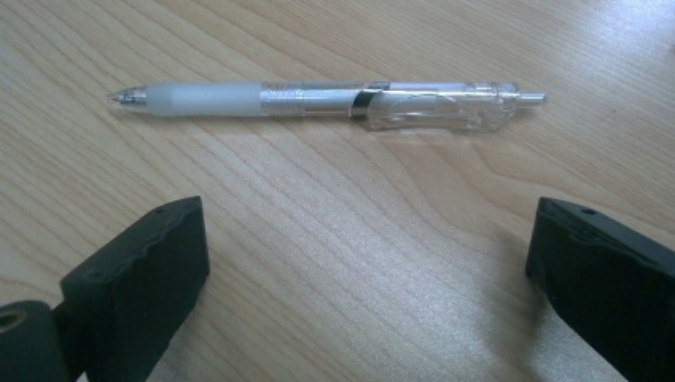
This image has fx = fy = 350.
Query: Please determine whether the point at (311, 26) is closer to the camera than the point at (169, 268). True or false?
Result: False.
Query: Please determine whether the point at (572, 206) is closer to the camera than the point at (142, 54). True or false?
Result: True.
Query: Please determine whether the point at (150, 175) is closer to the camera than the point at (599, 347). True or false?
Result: False.
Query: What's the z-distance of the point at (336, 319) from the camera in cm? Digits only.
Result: 9.3
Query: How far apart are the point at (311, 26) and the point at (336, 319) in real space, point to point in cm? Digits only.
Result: 11.6
